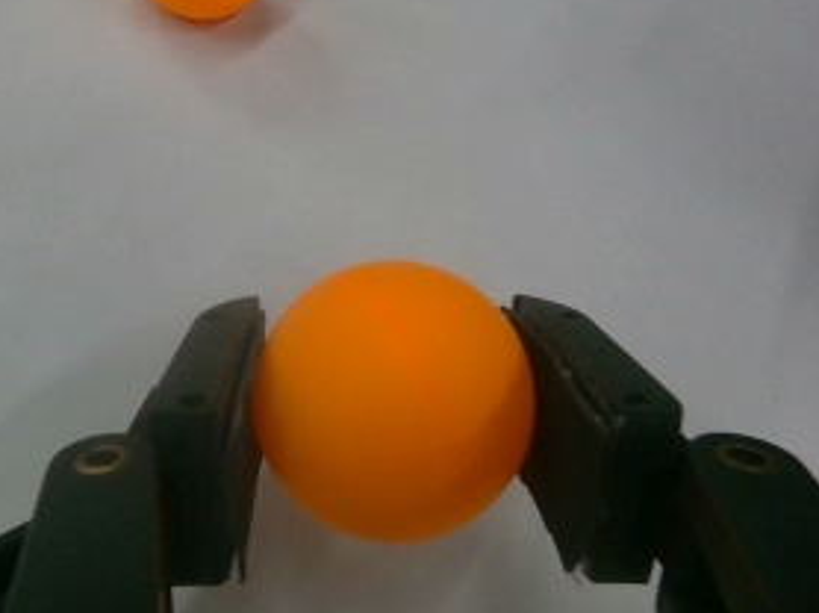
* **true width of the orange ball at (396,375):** 33 mm
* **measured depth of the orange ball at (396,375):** 69 mm
